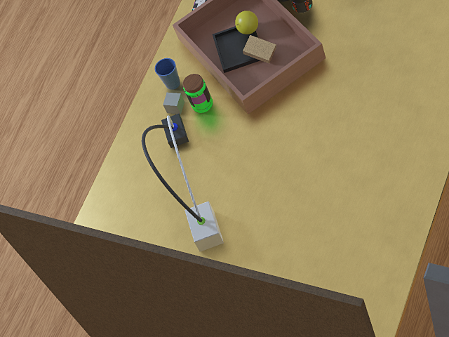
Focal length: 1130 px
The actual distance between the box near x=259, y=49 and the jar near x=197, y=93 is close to 0.26 m.
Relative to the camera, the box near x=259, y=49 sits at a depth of 3.49 m.
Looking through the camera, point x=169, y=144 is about 3.42 m away.
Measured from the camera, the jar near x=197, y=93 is 3.39 m away.
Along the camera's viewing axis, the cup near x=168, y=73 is 3.56 m out.
